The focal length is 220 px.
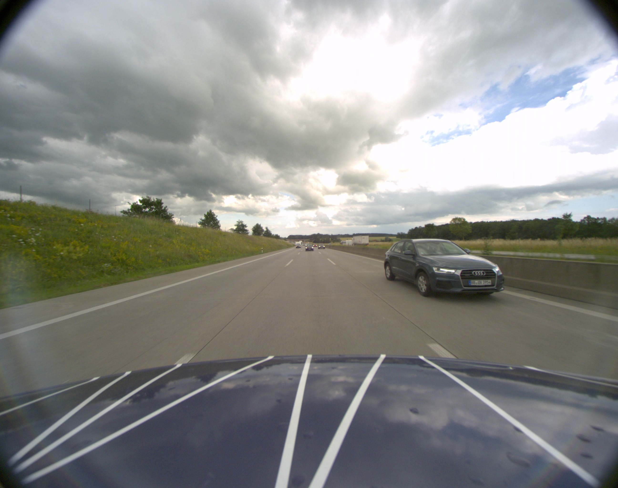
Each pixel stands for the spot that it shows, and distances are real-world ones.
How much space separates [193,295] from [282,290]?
119 inches

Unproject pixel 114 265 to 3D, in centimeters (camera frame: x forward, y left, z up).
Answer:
(1419, 1278, -122)

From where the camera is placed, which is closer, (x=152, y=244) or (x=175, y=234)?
(x=152, y=244)

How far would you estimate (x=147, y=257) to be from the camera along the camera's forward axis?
17.3m

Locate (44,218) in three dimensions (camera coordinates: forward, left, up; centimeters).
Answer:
(1501, 1838, 194)

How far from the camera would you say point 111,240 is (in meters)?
17.1

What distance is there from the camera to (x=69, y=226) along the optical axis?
1584 centimetres

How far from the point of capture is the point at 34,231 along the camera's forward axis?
11984mm

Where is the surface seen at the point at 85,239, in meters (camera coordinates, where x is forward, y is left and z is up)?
(15.24, 15.78, 0.51)

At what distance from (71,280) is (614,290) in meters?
19.3

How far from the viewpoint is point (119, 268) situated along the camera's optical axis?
13.9m

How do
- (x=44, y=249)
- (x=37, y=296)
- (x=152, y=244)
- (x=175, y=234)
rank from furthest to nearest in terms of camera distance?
(x=175, y=234)
(x=152, y=244)
(x=44, y=249)
(x=37, y=296)

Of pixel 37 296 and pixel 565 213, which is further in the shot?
pixel 565 213

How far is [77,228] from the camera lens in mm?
16582

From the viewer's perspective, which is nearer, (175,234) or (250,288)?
(250,288)

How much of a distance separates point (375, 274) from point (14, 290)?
15.2 metres

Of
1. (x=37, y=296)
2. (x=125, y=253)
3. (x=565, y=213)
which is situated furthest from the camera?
(x=565, y=213)

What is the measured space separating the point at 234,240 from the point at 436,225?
59.0 metres

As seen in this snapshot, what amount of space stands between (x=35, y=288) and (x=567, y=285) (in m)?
18.6

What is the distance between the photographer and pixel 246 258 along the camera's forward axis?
1038 inches

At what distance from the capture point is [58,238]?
526 inches

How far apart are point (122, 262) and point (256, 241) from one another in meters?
50.0

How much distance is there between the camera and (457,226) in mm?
52908
